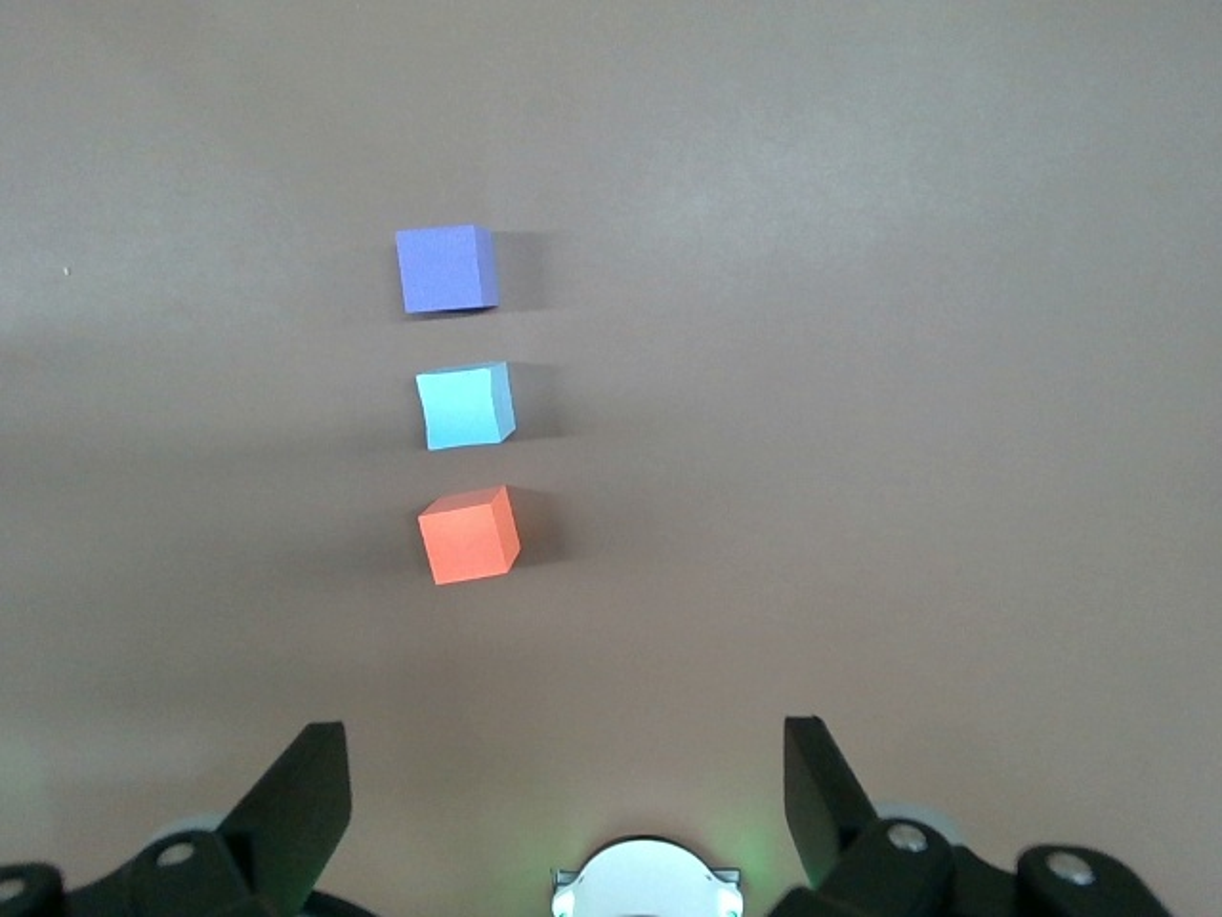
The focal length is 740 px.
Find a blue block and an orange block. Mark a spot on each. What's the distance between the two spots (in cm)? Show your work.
Blue block: pixel (447, 262), depth: about 54.9 cm
Orange block: pixel (468, 530), depth: about 59.8 cm
Offset in the image plane: about 20.3 cm
Depth offset = 59.8 - 54.9 = 4.9 cm
Straight-line distance = sqrt(offset in the image plane^2 + depth offset^2) = sqrt(20.3^2 + 4.9^2) = 20.9 cm
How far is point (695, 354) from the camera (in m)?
0.615
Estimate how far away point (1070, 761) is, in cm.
67.8
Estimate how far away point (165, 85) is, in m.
0.592
